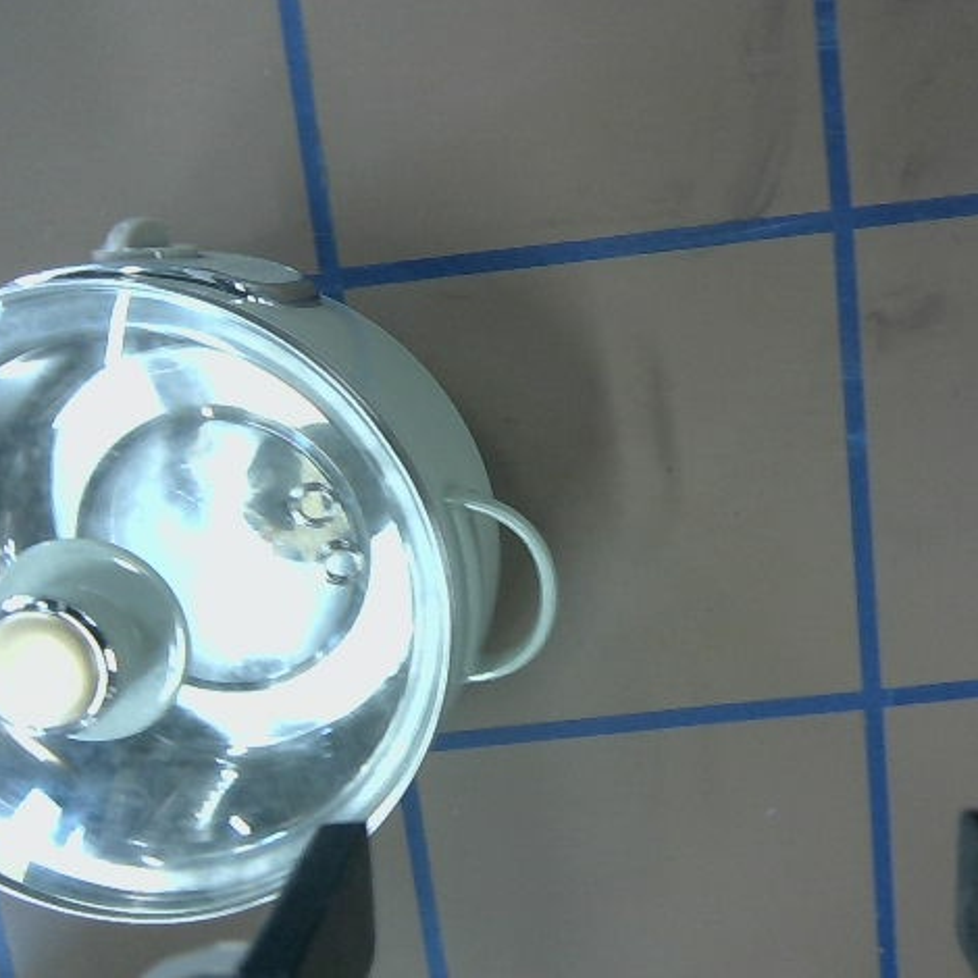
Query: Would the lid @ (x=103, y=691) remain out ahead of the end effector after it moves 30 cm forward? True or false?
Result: False
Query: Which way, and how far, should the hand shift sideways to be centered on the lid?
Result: Looks like 16.0 cm left.
